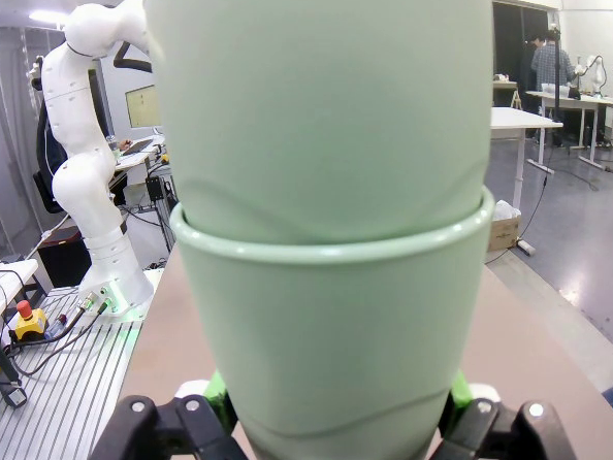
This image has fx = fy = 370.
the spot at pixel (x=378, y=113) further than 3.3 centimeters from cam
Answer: Yep
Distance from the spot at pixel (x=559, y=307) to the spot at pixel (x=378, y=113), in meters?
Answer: 2.181 meters
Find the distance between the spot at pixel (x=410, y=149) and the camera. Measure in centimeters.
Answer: 6.0 centimeters
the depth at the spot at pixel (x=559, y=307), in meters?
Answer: 1.679 meters
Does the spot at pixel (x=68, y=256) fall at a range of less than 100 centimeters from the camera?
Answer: Nope
